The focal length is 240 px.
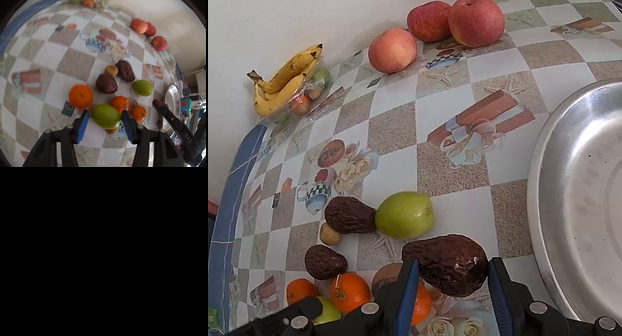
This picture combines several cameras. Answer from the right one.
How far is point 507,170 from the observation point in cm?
18.5

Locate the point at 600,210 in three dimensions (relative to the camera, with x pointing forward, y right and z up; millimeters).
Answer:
(133, 135, -27)

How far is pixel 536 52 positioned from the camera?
23.1cm

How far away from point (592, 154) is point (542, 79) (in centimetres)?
9.7

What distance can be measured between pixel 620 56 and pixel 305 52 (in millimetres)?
480

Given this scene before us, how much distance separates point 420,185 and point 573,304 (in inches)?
6.34

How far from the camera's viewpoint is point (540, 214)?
0.13 metres

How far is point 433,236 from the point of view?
188mm

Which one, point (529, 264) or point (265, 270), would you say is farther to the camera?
point (265, 270)

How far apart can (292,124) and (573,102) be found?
48.8 cm

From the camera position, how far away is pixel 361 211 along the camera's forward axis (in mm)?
209

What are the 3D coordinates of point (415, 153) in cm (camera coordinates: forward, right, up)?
(23.9, 0.0, 1.4)

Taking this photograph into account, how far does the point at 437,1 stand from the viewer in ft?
1.02

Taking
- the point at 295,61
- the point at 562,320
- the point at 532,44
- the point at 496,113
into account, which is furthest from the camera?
the point at 295,61

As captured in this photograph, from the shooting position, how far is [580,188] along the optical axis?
14.8 centimetres

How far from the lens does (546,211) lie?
0.435 feet

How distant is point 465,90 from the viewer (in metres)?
0.24

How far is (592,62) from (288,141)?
48.8 centimetres

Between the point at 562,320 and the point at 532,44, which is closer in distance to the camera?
the point at 562,320

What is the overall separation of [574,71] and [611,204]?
0.477 ft

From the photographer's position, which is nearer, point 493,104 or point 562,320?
point 562,320

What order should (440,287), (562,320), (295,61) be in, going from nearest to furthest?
(562,320), (440,287), (295,61)

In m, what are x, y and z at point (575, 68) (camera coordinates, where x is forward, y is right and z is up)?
(0.192, 0.162, 0.114)
